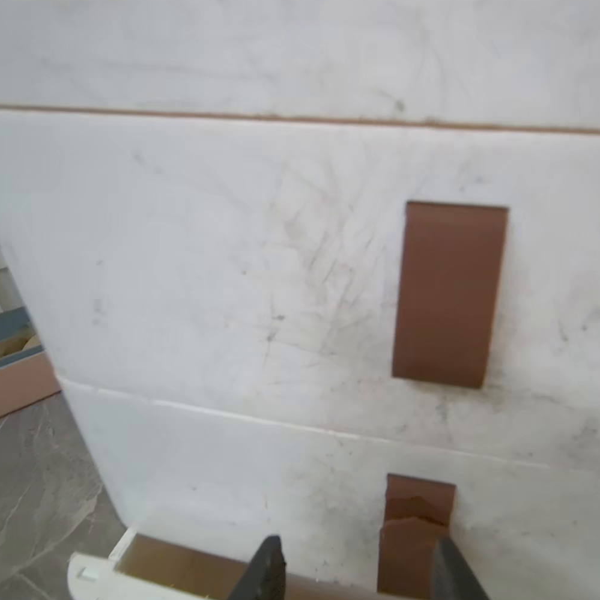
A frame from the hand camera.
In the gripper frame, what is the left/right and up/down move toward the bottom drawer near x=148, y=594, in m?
0.074 meters left, 0.060 meters down.
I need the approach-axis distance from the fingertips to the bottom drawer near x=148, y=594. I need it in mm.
28 millimeters.
